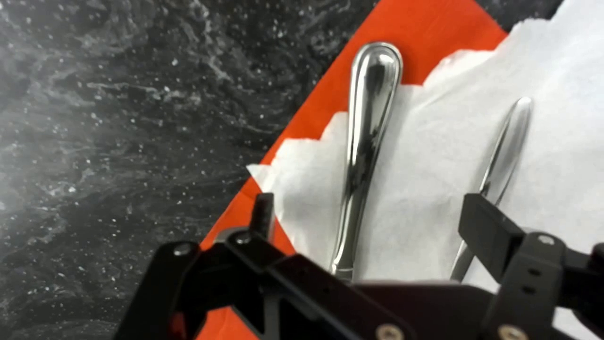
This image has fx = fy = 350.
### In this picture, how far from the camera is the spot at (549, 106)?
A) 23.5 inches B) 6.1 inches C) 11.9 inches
B)

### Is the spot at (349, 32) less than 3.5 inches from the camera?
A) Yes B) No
B)

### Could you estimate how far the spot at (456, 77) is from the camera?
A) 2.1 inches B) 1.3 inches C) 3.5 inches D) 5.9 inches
D)

